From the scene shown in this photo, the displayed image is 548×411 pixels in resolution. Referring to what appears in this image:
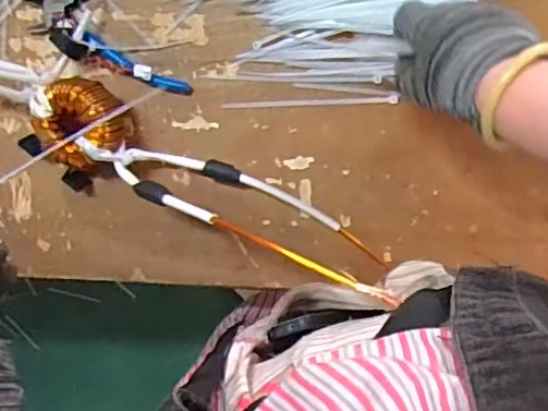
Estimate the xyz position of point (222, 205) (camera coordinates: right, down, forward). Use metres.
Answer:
(-0.044, 0.000, 0.531)

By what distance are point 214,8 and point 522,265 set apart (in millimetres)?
338

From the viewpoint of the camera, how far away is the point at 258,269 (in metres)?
0.531

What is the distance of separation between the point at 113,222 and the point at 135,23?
0.568ft

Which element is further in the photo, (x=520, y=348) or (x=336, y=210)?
(x=336, y=210)

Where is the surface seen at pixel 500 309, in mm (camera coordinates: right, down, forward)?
(112, 51, 295)

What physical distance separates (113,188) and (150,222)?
0.148 feet

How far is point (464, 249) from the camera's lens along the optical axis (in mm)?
508

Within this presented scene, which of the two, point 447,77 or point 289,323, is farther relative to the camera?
point 289,323

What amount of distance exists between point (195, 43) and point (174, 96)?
0.159 feet

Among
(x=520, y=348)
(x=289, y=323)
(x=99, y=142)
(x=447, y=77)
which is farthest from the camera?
(x=99, y=142)

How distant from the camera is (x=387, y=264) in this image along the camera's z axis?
0.514 m

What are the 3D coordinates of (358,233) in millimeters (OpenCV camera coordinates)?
(73, 24, 516)

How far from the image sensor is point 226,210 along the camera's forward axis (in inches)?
20.86

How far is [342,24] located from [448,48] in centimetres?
13.5

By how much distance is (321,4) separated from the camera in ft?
1.616

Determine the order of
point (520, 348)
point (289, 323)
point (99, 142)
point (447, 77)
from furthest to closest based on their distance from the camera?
point (99, 142) → point (289, 323) → point (447, 77) → point (520, 348)

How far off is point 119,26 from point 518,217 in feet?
1.230

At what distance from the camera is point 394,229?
1.685 ft

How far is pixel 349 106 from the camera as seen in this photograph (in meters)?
0.510

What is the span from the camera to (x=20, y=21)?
0.542m

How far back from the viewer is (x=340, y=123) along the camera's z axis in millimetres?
514
